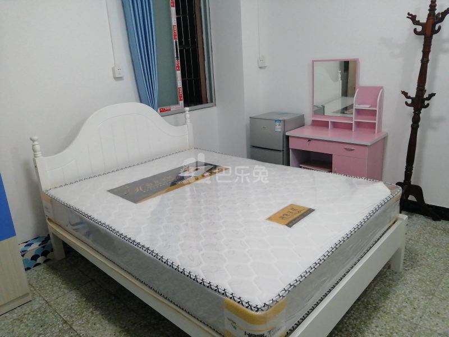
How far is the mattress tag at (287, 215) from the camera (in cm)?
185.2
